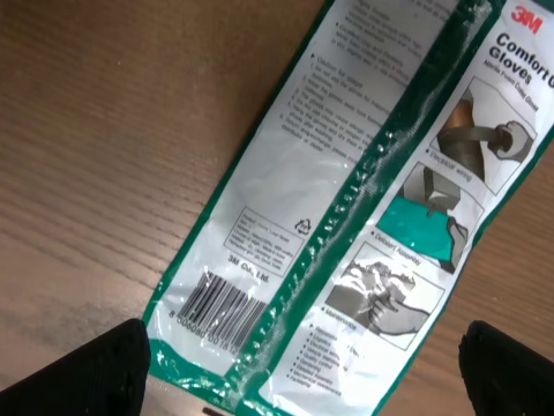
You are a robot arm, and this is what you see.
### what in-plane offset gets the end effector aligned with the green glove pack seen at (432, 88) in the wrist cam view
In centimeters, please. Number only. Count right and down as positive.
+6.2, -4.5

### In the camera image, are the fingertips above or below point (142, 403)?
above

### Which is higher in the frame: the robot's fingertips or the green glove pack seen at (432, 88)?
the green glove pack seen at (432, 88)

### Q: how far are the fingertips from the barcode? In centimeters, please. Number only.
10.6

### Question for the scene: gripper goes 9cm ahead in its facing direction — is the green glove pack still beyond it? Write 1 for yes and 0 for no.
1

